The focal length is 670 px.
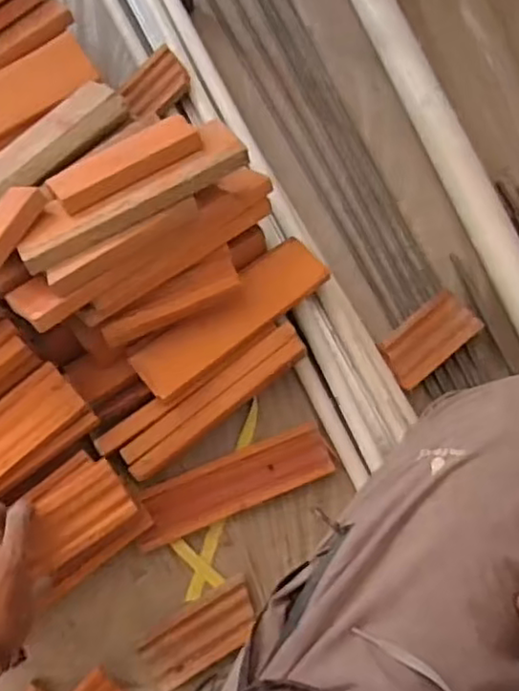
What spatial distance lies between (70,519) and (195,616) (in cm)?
17.8

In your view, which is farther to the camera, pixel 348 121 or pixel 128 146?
pixel 348 121

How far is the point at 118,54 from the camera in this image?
875 millimetres

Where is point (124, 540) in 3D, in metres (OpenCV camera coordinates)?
(-0.143, 0.207, 0.709)

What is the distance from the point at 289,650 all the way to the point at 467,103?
69.1 centimetres

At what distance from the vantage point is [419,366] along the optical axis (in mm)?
768

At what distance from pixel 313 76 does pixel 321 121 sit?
6.5cm

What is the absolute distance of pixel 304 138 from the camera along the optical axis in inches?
33.86

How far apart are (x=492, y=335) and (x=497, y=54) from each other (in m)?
0.387

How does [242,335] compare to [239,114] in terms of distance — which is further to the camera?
[239,114]

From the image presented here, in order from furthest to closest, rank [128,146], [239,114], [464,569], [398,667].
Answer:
[239,114], [128,146], [464,569], [398,667]

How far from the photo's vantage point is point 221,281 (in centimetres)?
69.2

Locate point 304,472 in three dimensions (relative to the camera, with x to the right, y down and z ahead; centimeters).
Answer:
(5.0, 14.2, 75.2)

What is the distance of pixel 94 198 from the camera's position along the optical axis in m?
0.625

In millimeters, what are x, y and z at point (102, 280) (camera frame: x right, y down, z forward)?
(-147, -61, 622)

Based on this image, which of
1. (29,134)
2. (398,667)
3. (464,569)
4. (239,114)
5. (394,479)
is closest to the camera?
(398,667)

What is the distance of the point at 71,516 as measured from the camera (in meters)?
0.638

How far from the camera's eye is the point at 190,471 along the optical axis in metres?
0.763

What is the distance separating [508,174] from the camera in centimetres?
84.8

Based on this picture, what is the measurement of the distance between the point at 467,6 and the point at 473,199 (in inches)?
12.18

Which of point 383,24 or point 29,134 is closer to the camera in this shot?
point 29,134

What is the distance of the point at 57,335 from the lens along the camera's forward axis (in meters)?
0.717

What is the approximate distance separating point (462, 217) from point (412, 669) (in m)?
0.536
